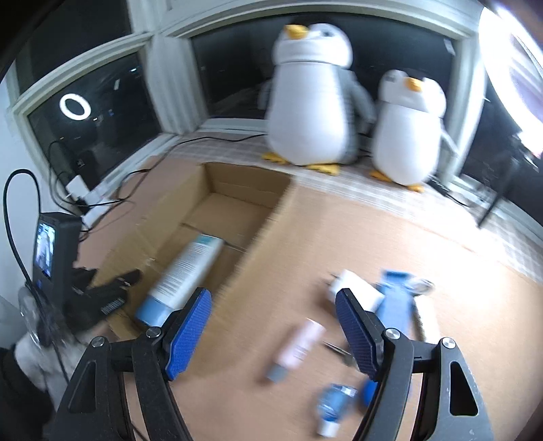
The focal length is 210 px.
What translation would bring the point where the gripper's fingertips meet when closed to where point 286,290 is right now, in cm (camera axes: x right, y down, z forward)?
(1.5, 2.5, 10.1)

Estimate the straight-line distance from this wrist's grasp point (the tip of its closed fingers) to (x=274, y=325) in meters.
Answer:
0.097

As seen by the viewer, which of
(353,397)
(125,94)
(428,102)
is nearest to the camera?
(353,397)

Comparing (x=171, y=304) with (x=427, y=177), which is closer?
(x=171, y=304)

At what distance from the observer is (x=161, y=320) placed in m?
0.176

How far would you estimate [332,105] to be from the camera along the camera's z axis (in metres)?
0.274

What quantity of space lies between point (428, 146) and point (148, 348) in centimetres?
39.1

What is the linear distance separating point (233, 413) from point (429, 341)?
0.716 ft

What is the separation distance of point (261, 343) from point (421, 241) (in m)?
0.254

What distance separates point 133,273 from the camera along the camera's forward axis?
0.233 m

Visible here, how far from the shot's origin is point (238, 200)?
32.4 cm

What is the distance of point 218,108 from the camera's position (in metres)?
0.540

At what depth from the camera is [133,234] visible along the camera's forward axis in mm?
235

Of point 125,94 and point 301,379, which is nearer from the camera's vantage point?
point 301,379

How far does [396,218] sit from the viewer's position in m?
0.276

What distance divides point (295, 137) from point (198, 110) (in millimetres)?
397

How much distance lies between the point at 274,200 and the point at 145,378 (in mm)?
268

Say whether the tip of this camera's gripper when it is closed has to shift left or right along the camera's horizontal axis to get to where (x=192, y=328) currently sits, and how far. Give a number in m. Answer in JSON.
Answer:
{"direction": "left", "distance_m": 0.039}

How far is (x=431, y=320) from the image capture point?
0.177 meters

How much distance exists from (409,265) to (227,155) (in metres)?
0.409

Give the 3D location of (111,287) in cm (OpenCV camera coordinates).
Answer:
(-18.0, 5.8, 17.9)

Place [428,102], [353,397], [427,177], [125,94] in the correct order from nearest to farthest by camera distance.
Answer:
1. [353,397]
2. [428,102]
3. [427,177]
4. [125,94]

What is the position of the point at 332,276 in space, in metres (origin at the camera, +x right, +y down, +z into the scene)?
(0.070, 0.047, 0.235)

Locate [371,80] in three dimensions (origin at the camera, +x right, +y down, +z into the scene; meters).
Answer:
(0.194, -0.303, 0.292)

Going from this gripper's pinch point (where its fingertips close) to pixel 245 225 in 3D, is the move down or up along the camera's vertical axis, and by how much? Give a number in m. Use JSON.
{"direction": "up", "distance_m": 0.051}

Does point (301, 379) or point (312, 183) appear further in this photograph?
point (312, 183)

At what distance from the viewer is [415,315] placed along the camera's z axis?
0.608ft
